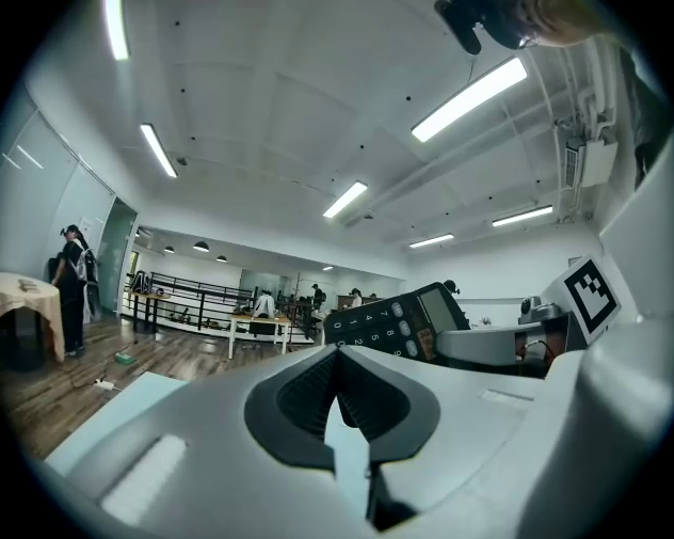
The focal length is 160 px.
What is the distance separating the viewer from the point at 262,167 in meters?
2.786

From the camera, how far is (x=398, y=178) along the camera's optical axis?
271.8cm

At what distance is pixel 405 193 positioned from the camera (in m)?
2.904

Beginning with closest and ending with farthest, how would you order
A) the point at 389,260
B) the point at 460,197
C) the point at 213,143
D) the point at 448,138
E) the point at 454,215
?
the point at 448,138
the point at 213,143
the point at 460,197
the point at 454,215
the point at 389,260

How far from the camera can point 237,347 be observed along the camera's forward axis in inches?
103.92

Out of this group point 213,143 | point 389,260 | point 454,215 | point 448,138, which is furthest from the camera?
point 389,260

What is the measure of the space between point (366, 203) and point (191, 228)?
4050mm

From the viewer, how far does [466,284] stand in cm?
388.2

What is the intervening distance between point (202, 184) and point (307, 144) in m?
2.774

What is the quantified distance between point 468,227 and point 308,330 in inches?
195.82

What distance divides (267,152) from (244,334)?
3.847 meters

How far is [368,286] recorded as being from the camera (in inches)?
272.74

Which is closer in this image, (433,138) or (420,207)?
(433,138)

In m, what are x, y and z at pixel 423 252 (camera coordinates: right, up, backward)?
(3.017, 0.591, -5.171)

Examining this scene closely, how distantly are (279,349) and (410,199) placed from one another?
4.218 meters

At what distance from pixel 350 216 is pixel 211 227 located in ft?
11.235

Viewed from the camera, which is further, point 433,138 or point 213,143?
point 213,143

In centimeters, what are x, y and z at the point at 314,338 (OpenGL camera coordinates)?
(-63.6, -192.8, -424.2)

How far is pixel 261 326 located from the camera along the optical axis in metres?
3.577

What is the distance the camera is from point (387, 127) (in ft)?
5.865

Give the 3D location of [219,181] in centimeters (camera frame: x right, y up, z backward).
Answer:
(-286.5, 212.1, -310.8)

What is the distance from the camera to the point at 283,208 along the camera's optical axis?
12.591 feet

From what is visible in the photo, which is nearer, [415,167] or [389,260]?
[415,167]
